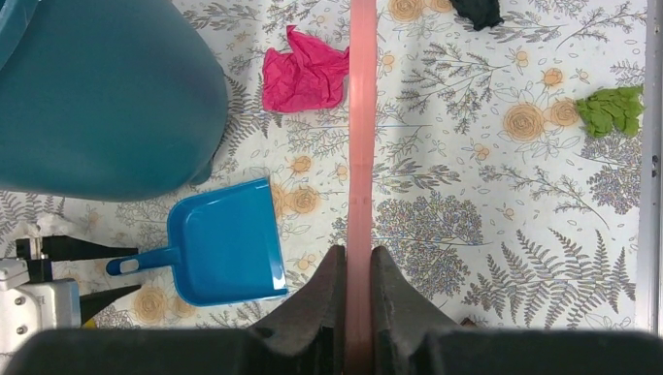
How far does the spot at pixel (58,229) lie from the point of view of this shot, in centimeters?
51.1 cm
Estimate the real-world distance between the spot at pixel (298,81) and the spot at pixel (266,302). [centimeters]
23.5 cm
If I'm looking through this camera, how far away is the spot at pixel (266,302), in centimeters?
44.1 cm
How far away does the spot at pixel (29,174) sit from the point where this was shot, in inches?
11.7 in
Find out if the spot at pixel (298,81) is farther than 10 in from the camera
yes
